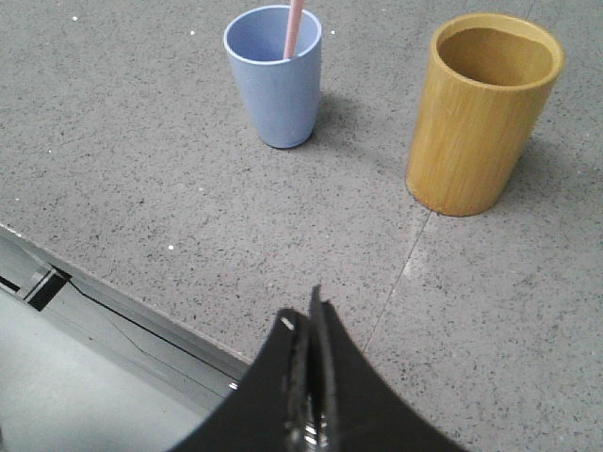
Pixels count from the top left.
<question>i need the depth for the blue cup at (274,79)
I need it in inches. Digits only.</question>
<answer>14.1</answer>
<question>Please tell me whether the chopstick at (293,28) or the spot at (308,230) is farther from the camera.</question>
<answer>spot at (308,230)</answer>
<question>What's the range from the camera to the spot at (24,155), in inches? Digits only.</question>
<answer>18.1</answer>
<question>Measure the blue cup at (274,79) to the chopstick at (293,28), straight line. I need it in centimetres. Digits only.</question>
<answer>4.8</answer>
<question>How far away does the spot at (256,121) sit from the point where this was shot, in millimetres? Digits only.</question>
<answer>415</answer>
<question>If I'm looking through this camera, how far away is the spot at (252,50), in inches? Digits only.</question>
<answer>15.9</answer>
